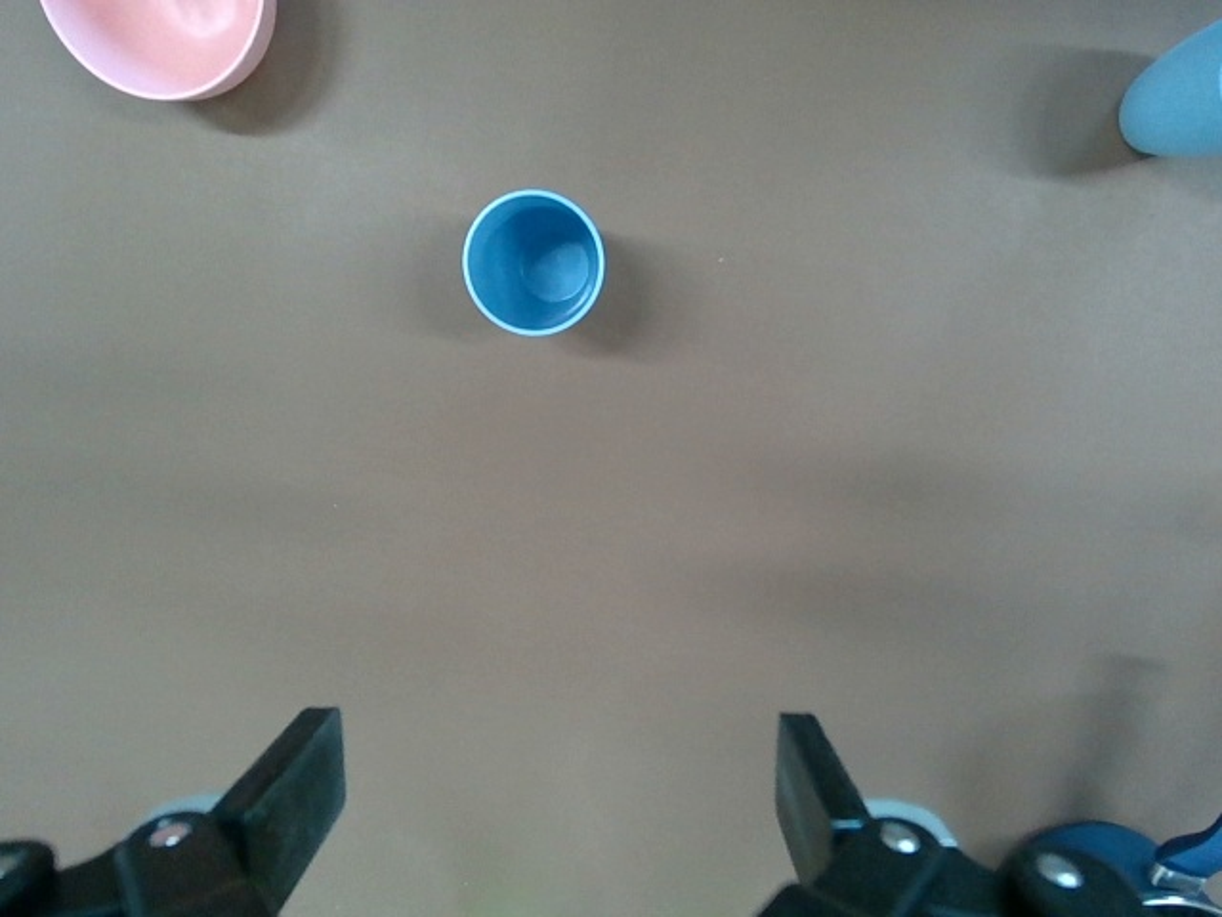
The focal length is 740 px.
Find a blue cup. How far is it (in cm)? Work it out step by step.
Location: (1173, 104)
Endpoints: (1170, 50), (1170, 155)
Size in the image = 155 - 50 = 105 px
True size ≈ 5.9 cm
Distance = focal length · true size / size in the image = 740 · 5.9 / 105 = 41.6 cm
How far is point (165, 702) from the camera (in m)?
0.609
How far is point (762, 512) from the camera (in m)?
0.552
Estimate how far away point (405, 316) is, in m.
0.524
